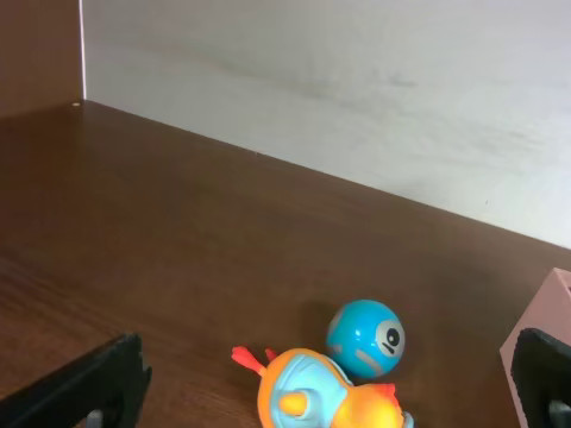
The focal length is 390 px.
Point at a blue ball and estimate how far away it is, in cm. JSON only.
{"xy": [365, 332], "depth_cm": 27.2}
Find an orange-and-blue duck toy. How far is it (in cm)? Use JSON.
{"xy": [311, 398], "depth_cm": 22.0}
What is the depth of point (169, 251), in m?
0.377
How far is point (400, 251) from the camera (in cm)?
47.7
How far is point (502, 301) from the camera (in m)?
0.436
